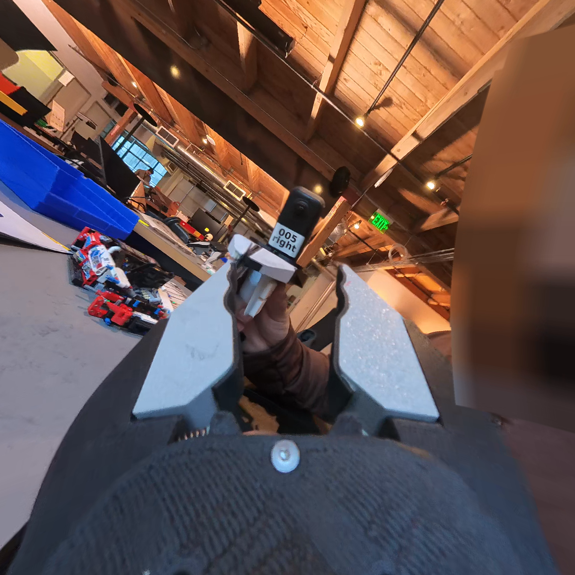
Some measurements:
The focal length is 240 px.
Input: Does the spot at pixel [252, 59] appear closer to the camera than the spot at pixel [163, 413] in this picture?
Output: Nope
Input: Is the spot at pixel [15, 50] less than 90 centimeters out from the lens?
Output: Nope
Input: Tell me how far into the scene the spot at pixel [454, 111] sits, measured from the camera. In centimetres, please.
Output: 226
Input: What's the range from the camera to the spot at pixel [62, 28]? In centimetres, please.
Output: 495
